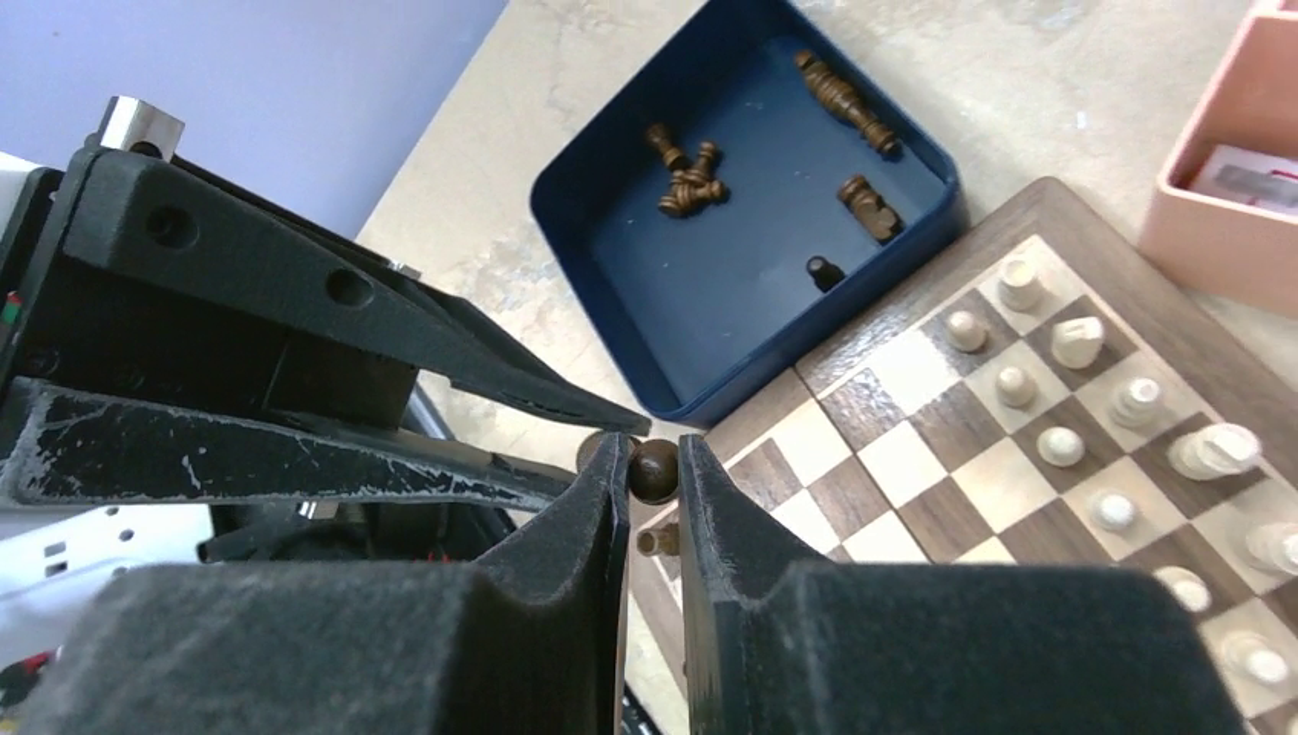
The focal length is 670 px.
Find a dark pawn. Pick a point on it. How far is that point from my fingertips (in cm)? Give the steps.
Where the fingertips would meet: at (654, 446), depth ≈ 15.0 cm
Dark pawn: at (655, 470), depth ≈ 12.9 cm
Forward = object depth − fingertip depth = 12.9 − 15.0 = -2.1 cm
Right of the fingertips ≈ 0.1 cm
Down from the fingertips ≈ 0.3 cm
Distance = √(forward² + right² + down²) = √((-2.1)² + 0.1² + 0.3²) = 2.1 cm
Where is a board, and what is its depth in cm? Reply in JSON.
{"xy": [876, 450], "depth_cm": 30.8}
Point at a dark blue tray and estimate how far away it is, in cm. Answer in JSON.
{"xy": [704, 305], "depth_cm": 39.4}
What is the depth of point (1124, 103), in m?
0.302
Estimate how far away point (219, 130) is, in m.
0.495
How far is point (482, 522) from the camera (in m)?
0.449
